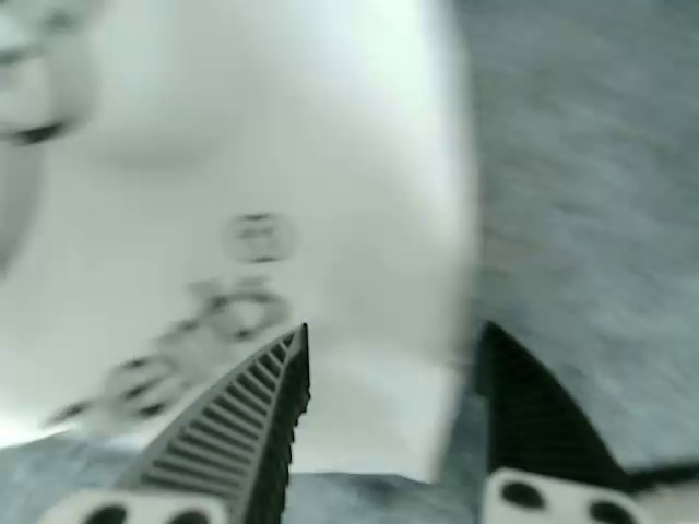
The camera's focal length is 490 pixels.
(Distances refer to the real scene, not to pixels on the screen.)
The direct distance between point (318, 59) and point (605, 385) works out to 12.7 centimeters.
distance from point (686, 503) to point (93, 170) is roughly 21.6 centimeters
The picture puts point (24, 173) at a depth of 13.0 centimeters.
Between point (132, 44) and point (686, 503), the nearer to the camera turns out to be point (132, 44).
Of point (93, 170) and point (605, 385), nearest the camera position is point (93, 170).
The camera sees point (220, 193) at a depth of 13.1 centimeters.
